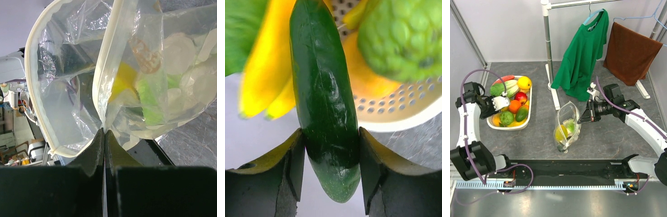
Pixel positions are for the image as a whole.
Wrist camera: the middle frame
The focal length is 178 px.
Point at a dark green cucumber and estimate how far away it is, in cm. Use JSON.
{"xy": [323, 104], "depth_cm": 11.3}
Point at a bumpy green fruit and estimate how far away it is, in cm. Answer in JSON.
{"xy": [416, 36], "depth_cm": 9.5}
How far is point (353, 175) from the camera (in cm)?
13.4
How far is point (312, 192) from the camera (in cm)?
31.4
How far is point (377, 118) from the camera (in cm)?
19.6
